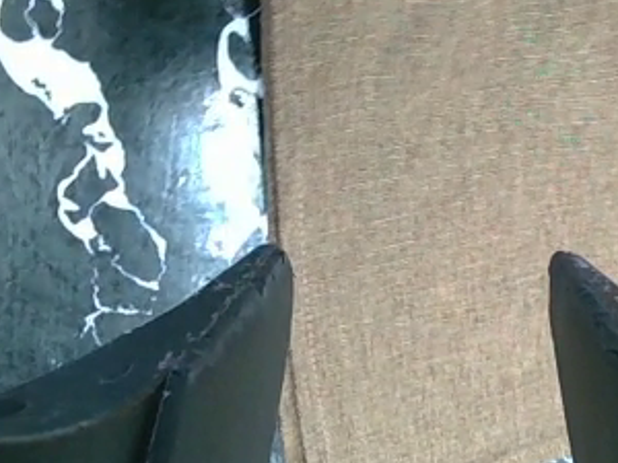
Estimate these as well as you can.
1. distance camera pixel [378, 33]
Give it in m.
0.210 metres
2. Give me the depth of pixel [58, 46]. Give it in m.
0.208 metres
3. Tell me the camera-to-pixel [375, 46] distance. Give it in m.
0.213 metres
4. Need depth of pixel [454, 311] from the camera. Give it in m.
0.275 metres
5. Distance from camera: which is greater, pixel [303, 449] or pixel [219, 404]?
Pixel [303, 449]
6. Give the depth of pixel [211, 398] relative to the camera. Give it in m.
0.099 metres
